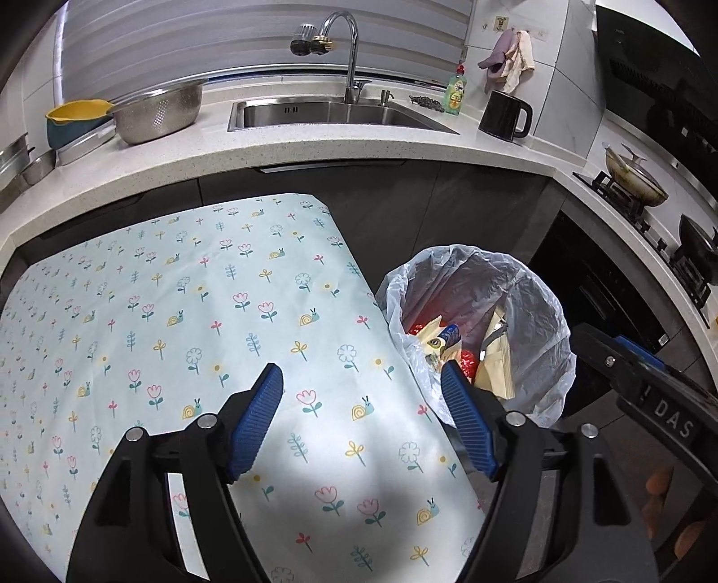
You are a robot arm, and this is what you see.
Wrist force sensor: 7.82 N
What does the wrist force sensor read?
7.82 N
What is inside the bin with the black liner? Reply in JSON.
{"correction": "the bin's liner is translucent whitish plastic, not black", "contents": "discarded wrappers and packaging"}
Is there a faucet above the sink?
Yes, a faucet rises over the sink.
Order the point at 491,181 and the point at 336,319 by distance to the camera: which is closest?
The point at 336,319.
I want the one farther from the camera, the point at 421,311 or the pale floral tablecloth at 189,323.
The point at 421,311.
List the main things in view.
Covered table, lined trash bin, sink, faucet, kettle, metal bowls, stove with pans, gripper
